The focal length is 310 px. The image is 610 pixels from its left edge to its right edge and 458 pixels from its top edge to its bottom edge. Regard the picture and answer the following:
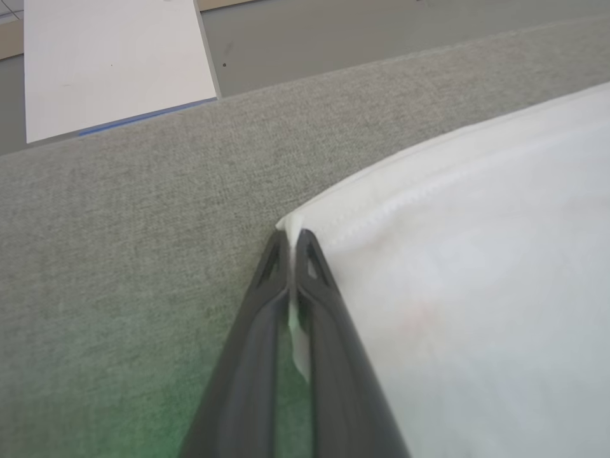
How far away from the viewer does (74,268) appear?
9.5cm

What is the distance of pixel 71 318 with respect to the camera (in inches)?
3.58

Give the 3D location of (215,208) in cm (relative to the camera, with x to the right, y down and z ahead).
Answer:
(-3.1, -0.7, 10.4)

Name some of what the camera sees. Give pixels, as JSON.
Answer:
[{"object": "white soft-fabric shirt", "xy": [511, 254]}]

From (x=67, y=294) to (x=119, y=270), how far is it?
0.018 m

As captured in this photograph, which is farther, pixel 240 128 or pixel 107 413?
pixel 240 128

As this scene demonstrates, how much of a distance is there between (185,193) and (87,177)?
0.119 ft

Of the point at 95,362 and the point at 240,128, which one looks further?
the point at 240,128

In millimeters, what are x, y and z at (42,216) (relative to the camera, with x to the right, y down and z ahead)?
(-90, -4, 99)

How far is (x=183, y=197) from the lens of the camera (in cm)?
10.4

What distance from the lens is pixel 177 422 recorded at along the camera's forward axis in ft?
0.283

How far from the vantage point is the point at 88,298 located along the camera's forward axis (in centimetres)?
9.3

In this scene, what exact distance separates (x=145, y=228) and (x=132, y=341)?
0.116 ft

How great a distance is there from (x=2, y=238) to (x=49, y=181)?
0.080 feet

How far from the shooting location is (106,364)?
89mm

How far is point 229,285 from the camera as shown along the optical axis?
0.095m

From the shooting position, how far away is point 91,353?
89mm
